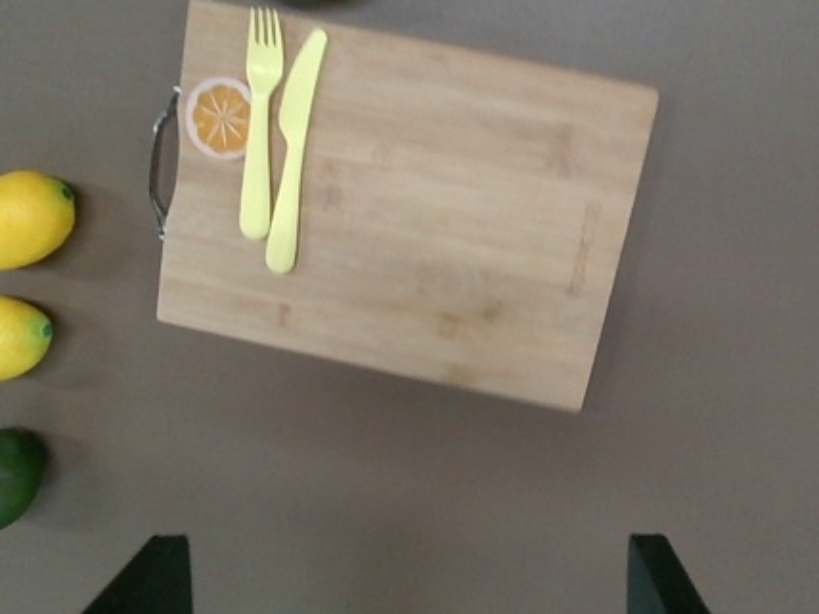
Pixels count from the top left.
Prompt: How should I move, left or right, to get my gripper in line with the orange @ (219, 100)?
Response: Left.

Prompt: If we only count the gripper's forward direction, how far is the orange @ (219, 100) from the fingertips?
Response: 0.362 m.

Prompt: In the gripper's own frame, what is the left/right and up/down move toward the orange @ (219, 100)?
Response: Left 0.155 m, then up 0.149 m.

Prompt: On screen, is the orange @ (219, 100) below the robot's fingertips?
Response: No.

